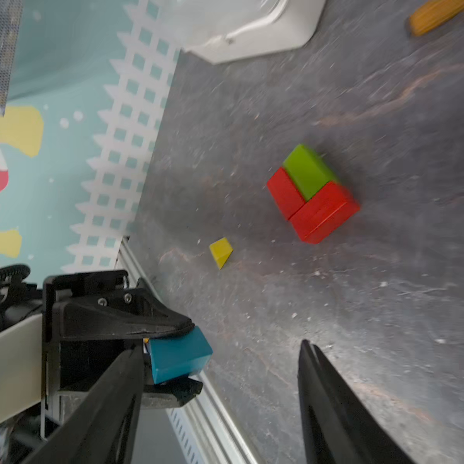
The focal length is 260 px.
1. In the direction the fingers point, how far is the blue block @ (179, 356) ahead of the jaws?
Counting only the direction the gripper points, the blue block @ (179, 356) is ahead of the jaw tips by 3.0 cm.
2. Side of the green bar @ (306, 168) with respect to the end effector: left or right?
The green bar @ (306, 168) is positioned to the gripper's right.
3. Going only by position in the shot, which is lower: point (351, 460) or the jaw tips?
Point (351, 460) is lower in the shot.
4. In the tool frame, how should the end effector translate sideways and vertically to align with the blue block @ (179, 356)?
To center the blue block @ (179, 356) on the tool axis, the gripper moves 1.7 cm to the left and 3.0 cm down.
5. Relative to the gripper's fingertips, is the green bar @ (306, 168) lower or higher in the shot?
The green bar @ (306, 168) is higher in the shot.
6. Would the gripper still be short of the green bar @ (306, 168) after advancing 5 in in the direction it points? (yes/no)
yes
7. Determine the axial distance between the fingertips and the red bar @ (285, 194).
In the gripper's forward direction, the gap from the tips to the red bar @ (285, 194) measures 22.5 cm.
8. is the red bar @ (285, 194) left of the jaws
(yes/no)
no
